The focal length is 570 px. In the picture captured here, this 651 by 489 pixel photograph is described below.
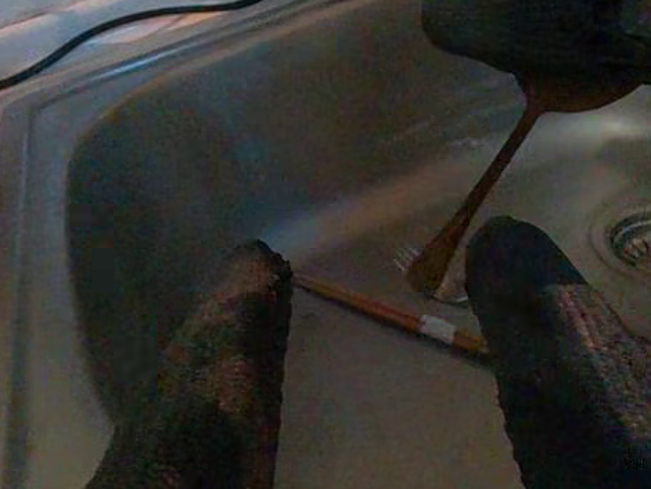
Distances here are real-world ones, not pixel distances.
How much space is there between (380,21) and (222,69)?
0.414 feet

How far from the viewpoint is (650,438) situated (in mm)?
56

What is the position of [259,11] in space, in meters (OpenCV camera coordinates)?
(-0.052, -0.182, 0.432)

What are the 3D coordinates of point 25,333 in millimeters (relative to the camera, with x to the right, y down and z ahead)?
(-99, 29, 186)

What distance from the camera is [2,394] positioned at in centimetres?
16.4

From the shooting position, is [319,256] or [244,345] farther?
[319,256]

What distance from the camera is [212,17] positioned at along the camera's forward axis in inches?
17.23

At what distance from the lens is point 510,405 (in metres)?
0.081

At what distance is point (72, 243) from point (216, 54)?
19.7 cm

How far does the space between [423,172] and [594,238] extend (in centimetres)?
14.8

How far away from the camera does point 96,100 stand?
0.351 meters

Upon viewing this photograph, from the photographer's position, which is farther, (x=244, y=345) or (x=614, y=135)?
(x=614, y=135)

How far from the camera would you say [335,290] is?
418mm

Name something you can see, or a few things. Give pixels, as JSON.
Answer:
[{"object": "spoon", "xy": [474, 207]}]

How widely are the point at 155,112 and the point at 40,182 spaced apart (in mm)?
102

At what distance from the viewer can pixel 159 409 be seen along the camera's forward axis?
0.063m

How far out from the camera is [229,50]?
38.2 cm

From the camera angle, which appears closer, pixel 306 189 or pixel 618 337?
pixel 618 337
